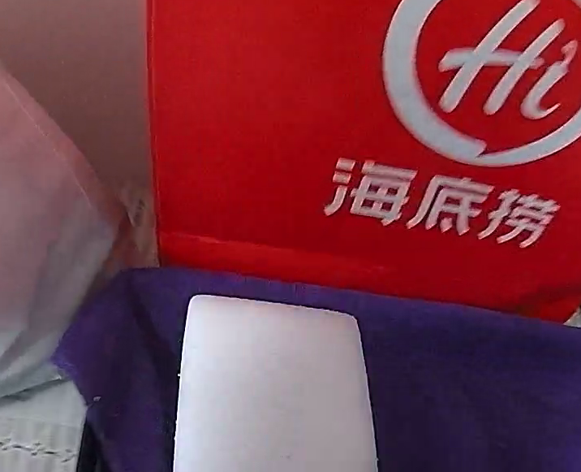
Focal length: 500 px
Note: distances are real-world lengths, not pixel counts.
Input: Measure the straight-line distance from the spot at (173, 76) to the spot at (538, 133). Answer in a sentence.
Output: The distance is about 12.8cm.
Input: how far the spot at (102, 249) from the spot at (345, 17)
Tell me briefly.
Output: ~14.0cm
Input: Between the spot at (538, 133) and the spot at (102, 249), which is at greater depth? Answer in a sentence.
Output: My answer is the spot at (102, 249).
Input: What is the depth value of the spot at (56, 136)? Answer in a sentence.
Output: It's about 17.6cm away.
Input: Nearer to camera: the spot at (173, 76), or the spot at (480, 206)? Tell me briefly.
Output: The spot at (173, 76), I think.
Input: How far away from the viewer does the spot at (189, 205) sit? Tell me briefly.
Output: Close to 19.8cm.
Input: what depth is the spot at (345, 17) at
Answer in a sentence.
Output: It's roughly 14.1cm from the lens.
